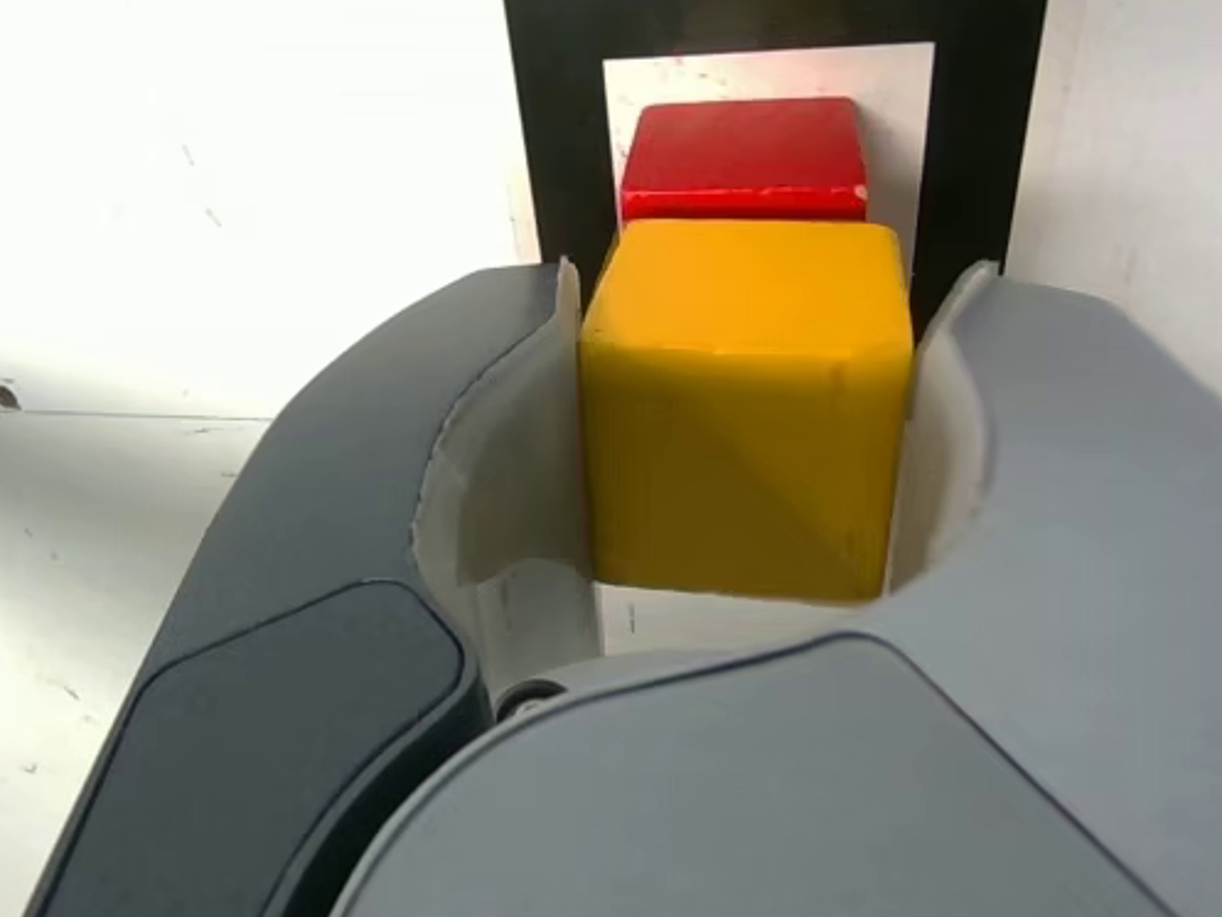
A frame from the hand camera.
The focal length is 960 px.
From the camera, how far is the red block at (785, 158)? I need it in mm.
162 millimeters.

